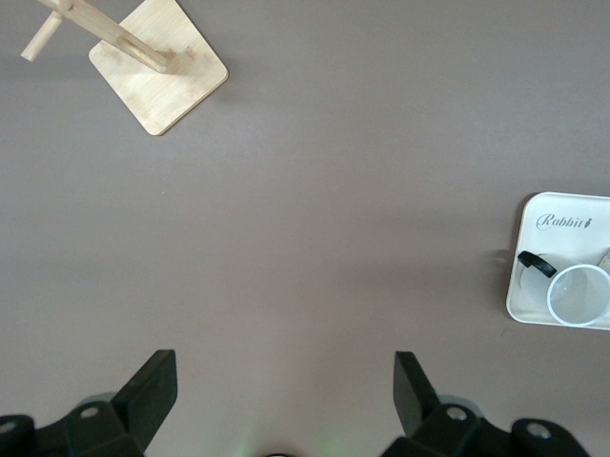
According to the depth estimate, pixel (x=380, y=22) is 0.558 m from the camera.
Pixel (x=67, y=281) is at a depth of 0.644 m.
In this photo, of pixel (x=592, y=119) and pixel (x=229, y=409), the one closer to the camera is pixel (x=592, y=119).
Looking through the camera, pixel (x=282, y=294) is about 0.637 m away.
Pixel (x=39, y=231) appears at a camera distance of 0.631 m.
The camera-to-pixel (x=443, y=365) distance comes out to 0.649 m.
